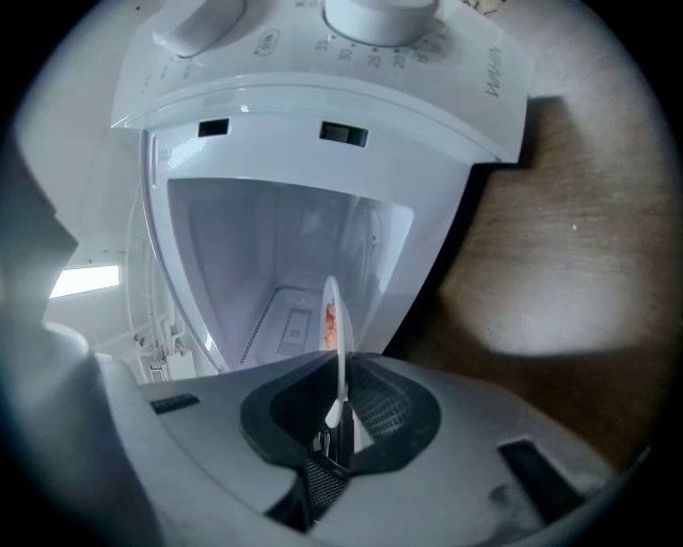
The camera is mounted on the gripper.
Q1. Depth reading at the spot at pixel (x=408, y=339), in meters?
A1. 0.150m.

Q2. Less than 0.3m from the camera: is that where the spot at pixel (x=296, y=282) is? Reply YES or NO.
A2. NO.

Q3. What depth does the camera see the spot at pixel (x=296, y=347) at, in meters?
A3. 0.300m.

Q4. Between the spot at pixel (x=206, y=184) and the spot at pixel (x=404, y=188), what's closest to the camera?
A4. The spot at pixel (x=404, y=188).

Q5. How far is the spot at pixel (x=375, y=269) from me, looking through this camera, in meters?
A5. 0.144m.

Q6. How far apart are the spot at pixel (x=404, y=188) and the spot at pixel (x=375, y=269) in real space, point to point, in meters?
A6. 0.077m.

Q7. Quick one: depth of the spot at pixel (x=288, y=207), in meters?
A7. 0.324m.

